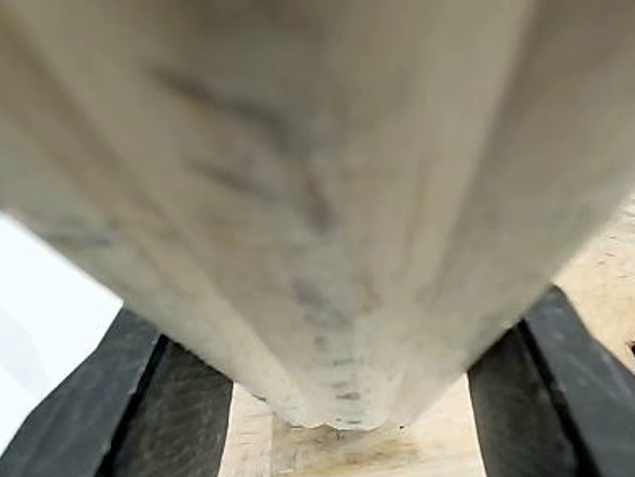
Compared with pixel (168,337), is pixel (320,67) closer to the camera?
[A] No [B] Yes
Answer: [B] Yes
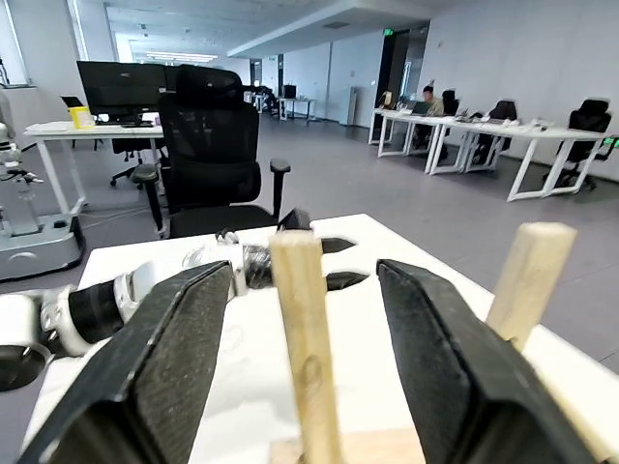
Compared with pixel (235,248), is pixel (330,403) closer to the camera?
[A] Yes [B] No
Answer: [A] Yes
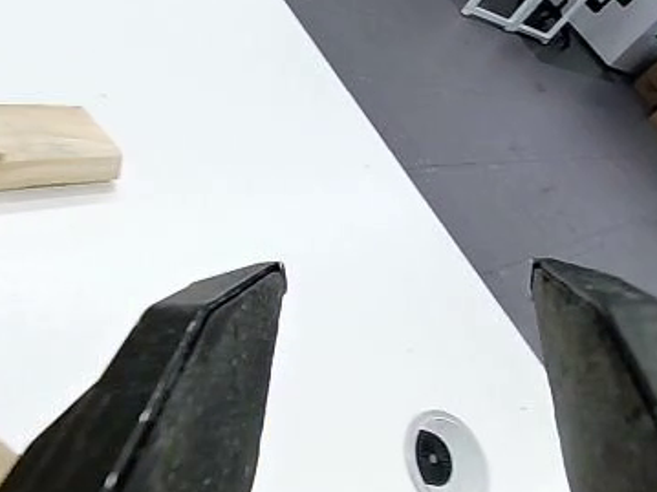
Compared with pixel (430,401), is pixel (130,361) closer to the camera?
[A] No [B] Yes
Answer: [B] Yes
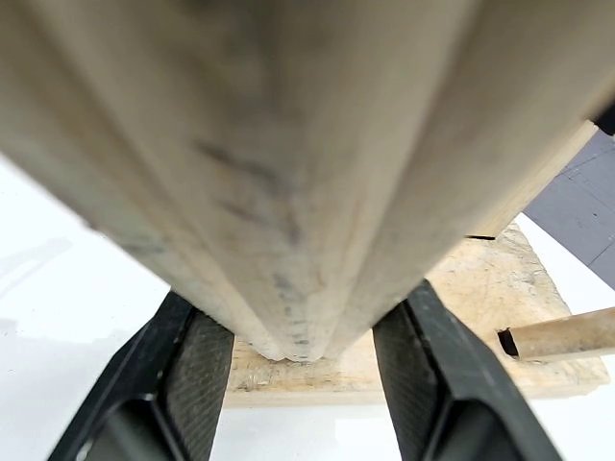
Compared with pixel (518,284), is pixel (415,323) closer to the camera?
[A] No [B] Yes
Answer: [B] Yes
